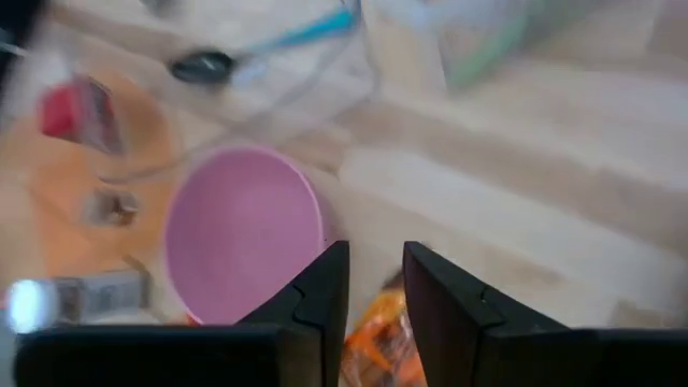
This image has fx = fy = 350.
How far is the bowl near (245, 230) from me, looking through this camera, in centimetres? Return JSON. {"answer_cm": 33.7}
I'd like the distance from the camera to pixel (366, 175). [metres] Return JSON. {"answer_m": 0.319}
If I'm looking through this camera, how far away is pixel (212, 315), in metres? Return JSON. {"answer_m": 0.280}
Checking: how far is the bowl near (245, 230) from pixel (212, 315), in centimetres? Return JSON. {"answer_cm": 8.5}
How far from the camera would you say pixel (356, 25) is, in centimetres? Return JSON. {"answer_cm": 34.0}
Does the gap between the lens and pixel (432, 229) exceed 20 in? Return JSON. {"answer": false}
